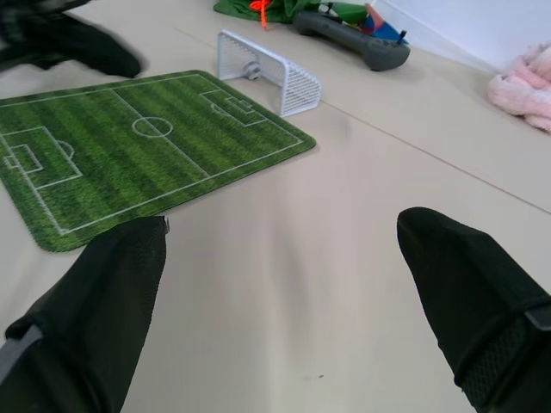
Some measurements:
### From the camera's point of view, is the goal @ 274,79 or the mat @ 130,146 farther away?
the goal

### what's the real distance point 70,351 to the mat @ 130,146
23.3 centimeters

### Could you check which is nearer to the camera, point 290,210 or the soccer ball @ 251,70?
point 290,210

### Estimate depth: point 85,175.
23.1 centimeters

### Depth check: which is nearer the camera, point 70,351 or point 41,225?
point 70,351

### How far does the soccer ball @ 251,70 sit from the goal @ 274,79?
3.1 centimeters

